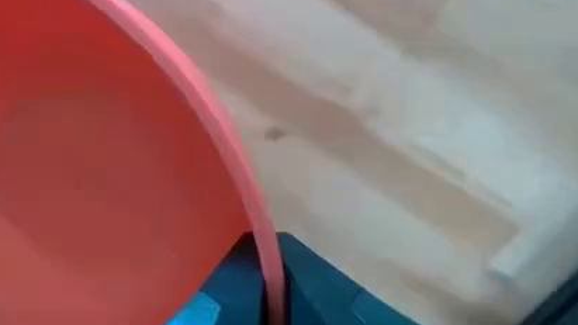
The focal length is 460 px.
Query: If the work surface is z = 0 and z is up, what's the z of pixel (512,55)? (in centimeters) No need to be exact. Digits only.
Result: 0
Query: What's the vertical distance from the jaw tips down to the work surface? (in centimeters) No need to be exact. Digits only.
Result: 7
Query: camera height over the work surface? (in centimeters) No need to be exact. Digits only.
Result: 17
